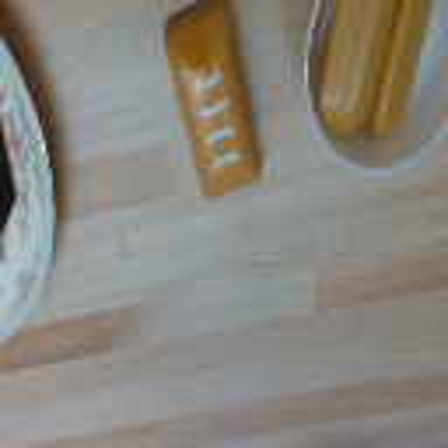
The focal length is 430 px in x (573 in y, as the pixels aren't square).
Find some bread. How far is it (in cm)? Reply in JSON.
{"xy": [215, 96], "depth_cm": 30.9}
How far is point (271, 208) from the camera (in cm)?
36.4
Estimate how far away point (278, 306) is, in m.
0.398
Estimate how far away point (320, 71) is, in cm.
31.1
